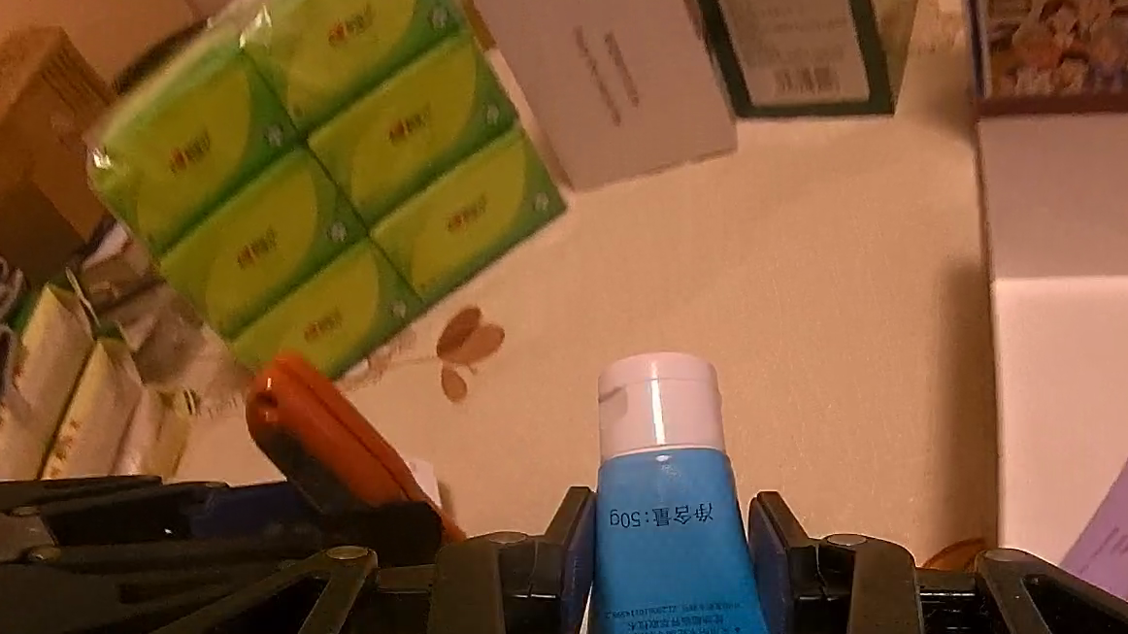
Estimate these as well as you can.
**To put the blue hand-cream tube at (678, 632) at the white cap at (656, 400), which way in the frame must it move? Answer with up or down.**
up

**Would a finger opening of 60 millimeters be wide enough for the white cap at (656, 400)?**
yes

